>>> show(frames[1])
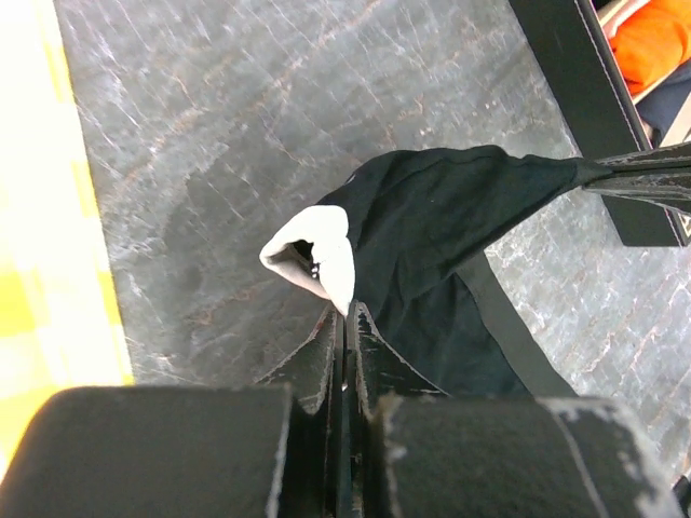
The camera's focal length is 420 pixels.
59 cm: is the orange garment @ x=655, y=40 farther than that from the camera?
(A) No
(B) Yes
(A)
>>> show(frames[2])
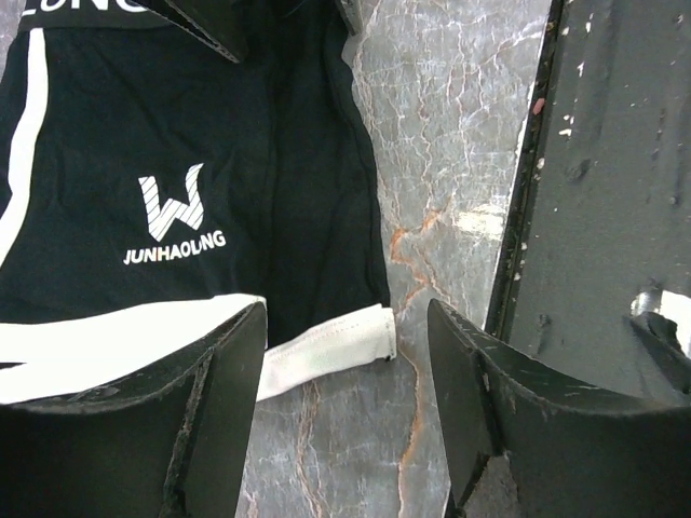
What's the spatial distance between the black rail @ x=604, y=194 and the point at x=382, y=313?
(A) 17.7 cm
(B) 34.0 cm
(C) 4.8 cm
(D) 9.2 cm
(D)
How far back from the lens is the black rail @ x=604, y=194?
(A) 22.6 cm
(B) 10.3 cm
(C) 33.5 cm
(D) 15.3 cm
(D)
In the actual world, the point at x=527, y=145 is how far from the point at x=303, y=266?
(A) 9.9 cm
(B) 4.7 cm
(A)
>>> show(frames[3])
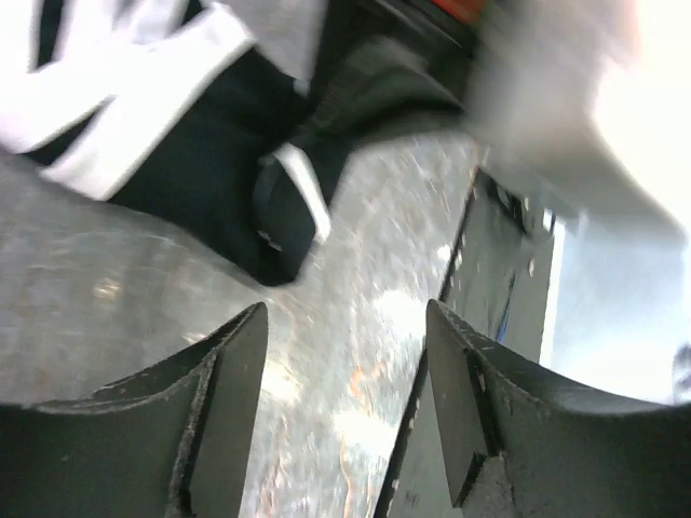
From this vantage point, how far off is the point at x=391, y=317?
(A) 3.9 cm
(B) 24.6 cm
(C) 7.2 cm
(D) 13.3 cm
(B)
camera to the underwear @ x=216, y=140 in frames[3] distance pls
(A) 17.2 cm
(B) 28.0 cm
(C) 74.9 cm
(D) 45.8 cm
(A)
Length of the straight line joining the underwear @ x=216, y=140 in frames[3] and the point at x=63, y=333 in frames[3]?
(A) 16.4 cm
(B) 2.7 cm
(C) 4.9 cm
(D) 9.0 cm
(D)
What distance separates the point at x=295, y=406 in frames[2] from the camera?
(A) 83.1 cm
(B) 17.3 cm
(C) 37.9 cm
(B)
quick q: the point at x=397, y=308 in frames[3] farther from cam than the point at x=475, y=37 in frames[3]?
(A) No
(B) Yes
(B)
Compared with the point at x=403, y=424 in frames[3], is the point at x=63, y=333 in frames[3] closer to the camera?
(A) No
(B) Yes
(B)
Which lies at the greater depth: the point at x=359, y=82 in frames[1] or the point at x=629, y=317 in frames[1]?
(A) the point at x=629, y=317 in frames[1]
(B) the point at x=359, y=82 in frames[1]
(A)
